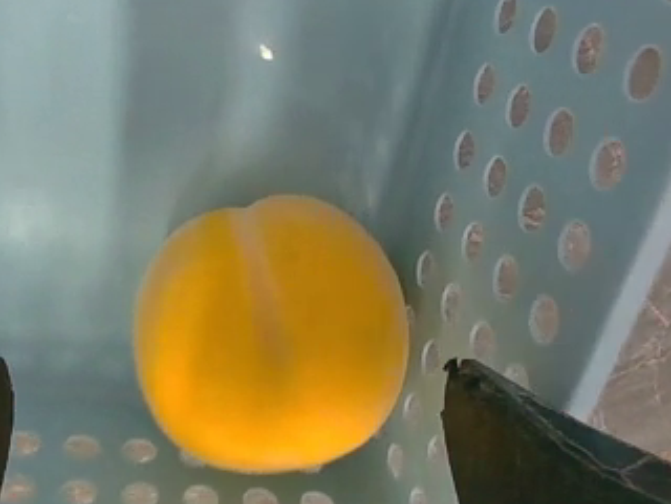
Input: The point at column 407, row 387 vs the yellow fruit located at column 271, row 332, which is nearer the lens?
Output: The yellow fruit located at column 271, row 332.
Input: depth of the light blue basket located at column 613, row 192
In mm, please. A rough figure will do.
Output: 142 mm.
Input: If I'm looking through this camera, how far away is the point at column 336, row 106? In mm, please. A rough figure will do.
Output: 195 mm.
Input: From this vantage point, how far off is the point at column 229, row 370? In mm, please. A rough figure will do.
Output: 157 mm.
